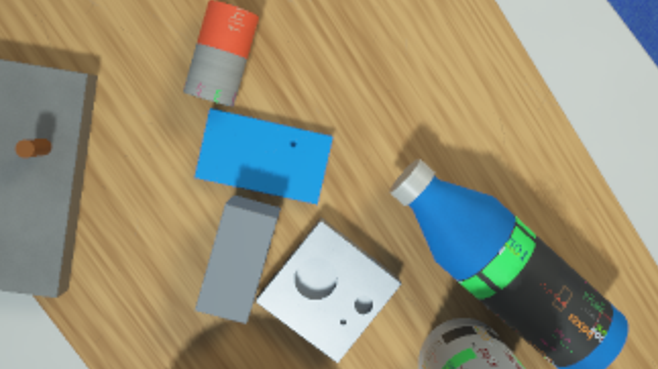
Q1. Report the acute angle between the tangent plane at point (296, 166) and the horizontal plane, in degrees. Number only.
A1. 0

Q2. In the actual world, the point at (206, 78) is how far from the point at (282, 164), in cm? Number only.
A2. 7.5

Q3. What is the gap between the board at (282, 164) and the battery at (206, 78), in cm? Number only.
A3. 0.4

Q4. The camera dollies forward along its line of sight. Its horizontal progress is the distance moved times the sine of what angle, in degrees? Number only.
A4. 6

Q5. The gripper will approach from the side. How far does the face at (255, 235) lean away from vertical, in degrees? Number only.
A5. 90

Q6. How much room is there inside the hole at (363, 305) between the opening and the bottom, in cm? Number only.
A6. 0.9

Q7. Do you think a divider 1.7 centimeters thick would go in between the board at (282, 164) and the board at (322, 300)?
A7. nope

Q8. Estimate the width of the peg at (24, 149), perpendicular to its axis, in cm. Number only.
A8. 1.1

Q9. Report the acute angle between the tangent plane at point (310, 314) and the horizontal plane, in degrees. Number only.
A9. 0

